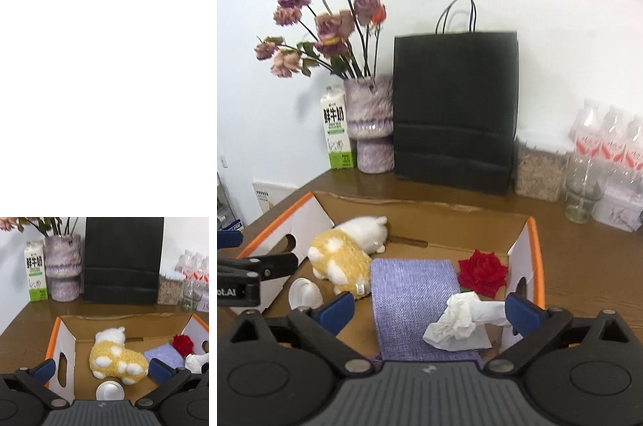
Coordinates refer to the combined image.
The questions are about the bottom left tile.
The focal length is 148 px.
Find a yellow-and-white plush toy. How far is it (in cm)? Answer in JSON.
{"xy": [117, 360], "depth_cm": 23.0}
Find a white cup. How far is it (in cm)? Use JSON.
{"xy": [110, 390], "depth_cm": 20.2}
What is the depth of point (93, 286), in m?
0.492
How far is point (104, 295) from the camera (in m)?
0.506
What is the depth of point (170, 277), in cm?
46.2
